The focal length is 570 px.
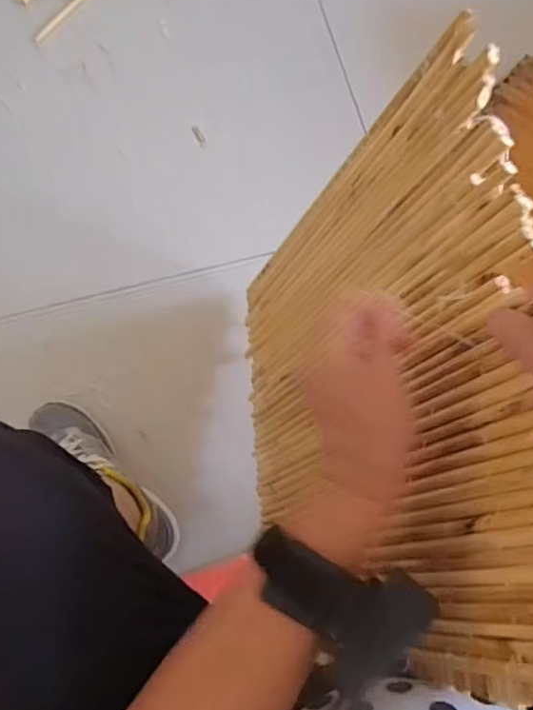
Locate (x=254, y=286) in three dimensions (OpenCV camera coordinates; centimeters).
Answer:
(-1.6, -9.4, 79.2)

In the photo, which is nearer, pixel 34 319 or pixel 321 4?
pixel 34 319

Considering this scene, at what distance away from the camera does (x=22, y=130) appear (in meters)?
0.936

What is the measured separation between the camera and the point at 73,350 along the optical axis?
842 millimetres

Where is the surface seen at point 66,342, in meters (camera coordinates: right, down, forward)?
(-0.294, -0.018, 0.845)

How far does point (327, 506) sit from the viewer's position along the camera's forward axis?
1.102ft

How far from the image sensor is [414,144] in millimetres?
457

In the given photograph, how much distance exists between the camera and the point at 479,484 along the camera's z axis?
0.334 metres

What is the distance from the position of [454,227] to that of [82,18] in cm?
83.8

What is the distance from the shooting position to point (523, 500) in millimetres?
304

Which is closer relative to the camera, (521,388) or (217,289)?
(521,388)

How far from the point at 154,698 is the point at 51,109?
35.53 inches

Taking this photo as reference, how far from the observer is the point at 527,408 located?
0.314 meters

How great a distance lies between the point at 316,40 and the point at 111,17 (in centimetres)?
33.9

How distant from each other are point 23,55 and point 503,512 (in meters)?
1.015

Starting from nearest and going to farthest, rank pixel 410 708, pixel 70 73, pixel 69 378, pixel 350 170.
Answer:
pixel 410 708 < pixel 350 170 < pixel 69 378 < pixel 70 73

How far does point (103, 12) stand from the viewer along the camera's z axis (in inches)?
37.44

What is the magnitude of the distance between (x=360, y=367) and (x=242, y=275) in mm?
578

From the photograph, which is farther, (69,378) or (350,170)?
(69,378)

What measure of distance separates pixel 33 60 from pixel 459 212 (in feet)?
2.798

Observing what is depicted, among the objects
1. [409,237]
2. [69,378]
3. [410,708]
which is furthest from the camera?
[69,378]

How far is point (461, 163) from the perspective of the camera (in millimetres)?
398

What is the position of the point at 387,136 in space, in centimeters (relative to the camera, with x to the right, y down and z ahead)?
(10.6, -18.9, 49.6)
